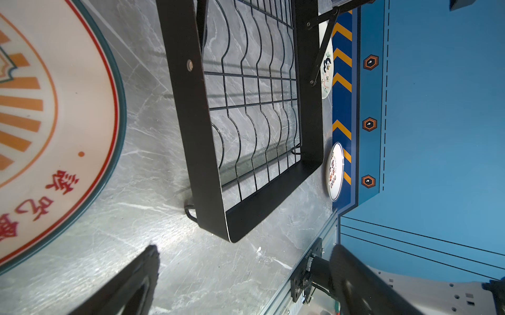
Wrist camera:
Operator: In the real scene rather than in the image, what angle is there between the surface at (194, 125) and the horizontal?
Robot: Approximately 89°
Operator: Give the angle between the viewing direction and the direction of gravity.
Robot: Approximately 51°
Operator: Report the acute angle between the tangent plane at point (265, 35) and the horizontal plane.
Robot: Approximately 1°
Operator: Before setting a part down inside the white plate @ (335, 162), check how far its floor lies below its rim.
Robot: Approximately 0.5 inches
